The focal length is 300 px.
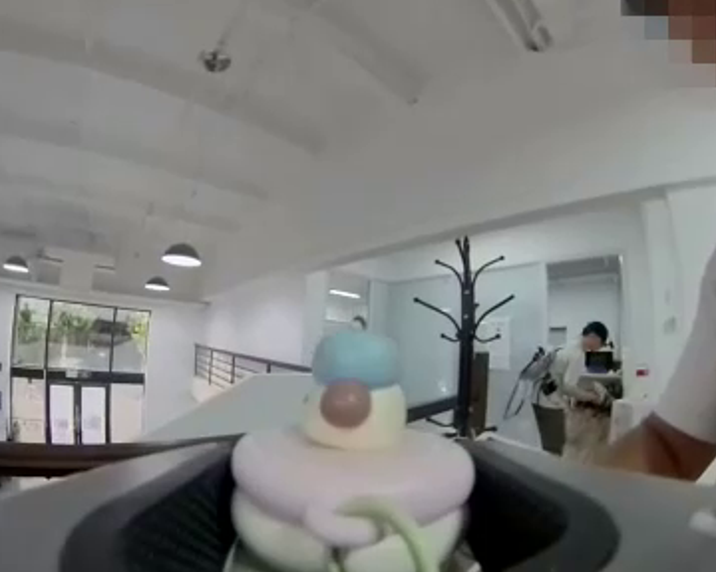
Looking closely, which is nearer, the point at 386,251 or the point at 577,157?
the point at 577,157

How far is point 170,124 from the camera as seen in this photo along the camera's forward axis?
2932 mm

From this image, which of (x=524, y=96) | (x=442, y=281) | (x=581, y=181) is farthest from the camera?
(x=442, y=281)

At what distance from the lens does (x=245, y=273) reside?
16.058ft

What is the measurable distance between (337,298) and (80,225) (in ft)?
17.08

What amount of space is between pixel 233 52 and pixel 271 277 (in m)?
2.88

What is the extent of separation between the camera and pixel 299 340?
12.910ft

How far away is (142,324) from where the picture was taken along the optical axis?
609.7 centimetres

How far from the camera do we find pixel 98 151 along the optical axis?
301.2 centimetres

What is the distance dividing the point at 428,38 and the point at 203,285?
21.343 feet

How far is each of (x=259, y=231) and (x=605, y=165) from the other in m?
4.50

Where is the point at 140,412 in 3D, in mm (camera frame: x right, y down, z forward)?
(-5279, 3024, 5860)

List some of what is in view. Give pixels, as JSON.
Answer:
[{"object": "drink container", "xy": [349, 563]}]

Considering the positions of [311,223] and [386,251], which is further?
[311,223]

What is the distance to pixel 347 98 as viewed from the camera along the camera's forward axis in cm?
280.2

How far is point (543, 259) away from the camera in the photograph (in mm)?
3441

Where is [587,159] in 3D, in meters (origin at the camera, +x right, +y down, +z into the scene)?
(1.425, -0.799, 1.551)

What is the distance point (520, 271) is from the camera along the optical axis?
3647mm
